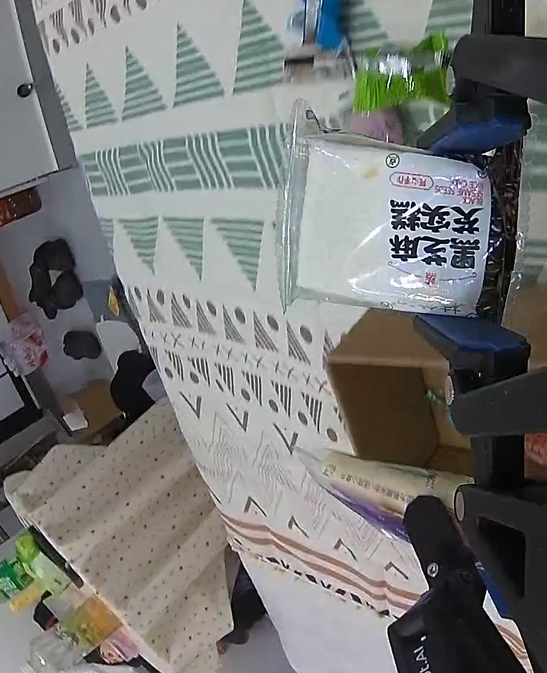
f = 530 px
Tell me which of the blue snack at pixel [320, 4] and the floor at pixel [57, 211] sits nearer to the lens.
the blue snack
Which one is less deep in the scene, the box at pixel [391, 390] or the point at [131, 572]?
the box at pixel [391, 390]
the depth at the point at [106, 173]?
22 inches
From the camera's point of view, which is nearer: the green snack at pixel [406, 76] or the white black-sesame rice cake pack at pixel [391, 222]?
the white black-sesame rice cake pack
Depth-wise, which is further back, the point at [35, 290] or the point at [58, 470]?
the point at [35, 290]
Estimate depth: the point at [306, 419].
22 inches
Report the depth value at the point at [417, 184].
4 inches
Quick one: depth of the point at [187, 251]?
21 inches
